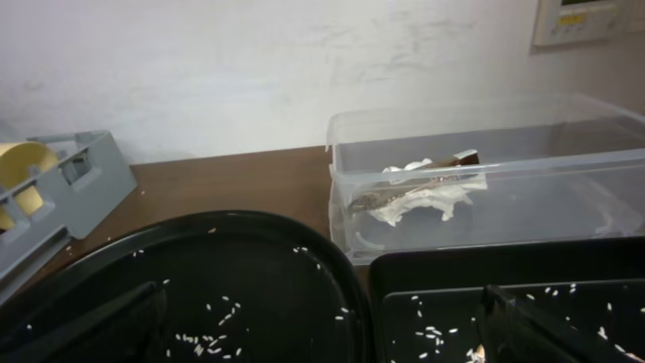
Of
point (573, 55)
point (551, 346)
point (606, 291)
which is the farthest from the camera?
point (573, 55)

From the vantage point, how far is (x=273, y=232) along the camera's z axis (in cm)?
39.5

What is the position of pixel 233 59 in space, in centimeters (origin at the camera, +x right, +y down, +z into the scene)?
(-14.8, -20.6, 55.8)

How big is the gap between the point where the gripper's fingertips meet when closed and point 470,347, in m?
0.213

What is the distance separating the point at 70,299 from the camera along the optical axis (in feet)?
1.126

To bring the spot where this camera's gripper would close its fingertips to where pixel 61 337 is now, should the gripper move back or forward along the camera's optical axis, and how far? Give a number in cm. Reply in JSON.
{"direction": "back", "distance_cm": 3.3}

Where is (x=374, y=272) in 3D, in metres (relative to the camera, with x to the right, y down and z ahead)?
(0.048, 0.081, 0.286)

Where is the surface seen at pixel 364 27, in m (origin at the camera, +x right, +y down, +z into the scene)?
(0.072, -0.246, 0.526)

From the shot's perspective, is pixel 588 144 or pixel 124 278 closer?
pixel 124 278

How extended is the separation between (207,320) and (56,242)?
0.266m

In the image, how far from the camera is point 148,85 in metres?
0.585

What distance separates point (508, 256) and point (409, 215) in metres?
0.117

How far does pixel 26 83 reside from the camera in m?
0.591

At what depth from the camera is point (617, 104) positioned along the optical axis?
569mm

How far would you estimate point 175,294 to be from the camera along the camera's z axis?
0.330m

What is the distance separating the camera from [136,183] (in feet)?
1.892

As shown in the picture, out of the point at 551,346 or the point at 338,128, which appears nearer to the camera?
the point at 551,346

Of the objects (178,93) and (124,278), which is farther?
(178,93)

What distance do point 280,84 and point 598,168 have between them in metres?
0.457

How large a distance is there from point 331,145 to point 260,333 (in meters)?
0.213

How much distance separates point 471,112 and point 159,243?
21.40 inches

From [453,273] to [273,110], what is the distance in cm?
42.5

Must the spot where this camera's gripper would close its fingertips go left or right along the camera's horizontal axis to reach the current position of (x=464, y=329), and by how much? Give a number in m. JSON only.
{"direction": "right", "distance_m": 0.117}

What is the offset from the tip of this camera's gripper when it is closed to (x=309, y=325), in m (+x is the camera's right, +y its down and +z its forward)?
(-0.008, 0.089, 0.186)

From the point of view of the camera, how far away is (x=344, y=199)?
1.011ft

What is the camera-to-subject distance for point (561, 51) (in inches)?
20.85

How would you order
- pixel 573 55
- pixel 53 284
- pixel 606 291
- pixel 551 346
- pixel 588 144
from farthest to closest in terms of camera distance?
pixel 573 55, pixel 588 144, pixel 53 284, pixel 606 291, pixel 551 346
